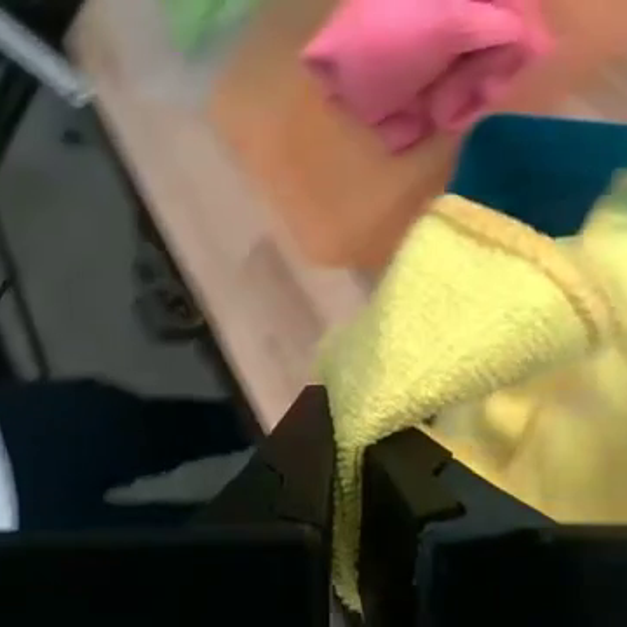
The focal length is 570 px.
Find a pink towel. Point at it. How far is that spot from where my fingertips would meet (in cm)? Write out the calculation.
Where the fingertips would meet: at (343, 413), depth ≈ 10.9 cm
Pink towel: at (413, 60), depth ≈ 32.0 cm
Forward = object depth - fingertip depth = 32.0 - 10.9 = 21.1 cm
Right of the fingertips ≈ 6.0 cm
Down from the fingertips ≈ -16.3 cm
Total distance = sqrt(forward^2 + right^2 + down^2) = sqrt(21.1^2 + 6.0^2 + (-16.3)^2) = 27.3 cm
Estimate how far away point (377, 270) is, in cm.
40.9
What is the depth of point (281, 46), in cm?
47.5
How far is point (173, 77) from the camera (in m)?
0.57
